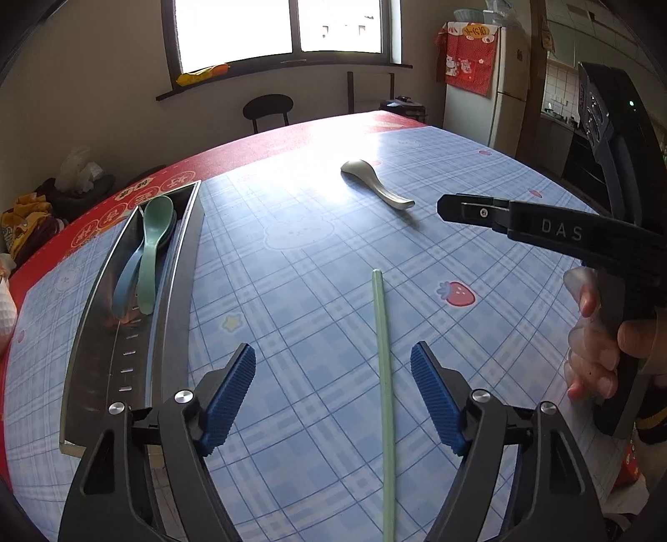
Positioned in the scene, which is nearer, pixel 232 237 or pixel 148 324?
pixel 148 324

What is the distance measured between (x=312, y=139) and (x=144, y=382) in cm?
48.0

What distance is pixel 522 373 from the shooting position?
0.127 m

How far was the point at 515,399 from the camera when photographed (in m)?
0.117

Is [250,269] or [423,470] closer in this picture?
[423,470]

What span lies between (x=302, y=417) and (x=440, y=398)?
0.265ft

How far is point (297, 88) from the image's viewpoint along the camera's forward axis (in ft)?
3.576

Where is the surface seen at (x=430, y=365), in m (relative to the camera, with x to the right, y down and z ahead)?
(0.038, 0.033, 0.089)

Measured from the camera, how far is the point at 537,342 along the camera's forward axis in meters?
0.140

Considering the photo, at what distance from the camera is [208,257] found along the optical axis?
0.730 ft

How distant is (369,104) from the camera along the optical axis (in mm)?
1360

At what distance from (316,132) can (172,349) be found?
1.689 feet

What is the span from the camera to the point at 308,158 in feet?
1.235

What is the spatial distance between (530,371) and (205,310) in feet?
0.792

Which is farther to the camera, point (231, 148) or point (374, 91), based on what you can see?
point (374, 91)

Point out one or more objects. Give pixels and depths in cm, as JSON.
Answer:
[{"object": "pale green chopstick", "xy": [383, 354], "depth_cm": 14.8}, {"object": "long metal tray", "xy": [175, 267], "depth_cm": 15.7}, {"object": "fridge", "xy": [467, 114], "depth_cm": 134.5}, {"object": "chair", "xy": [267, 108], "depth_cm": 101.6}, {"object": "green spoon", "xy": [151, 250], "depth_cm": 19.6}, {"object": "blue spoon", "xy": [125, 283], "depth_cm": 17.0}]

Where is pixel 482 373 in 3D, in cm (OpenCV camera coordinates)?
(9.5, 6.0, 13.4)

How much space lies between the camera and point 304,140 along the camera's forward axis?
453 mm
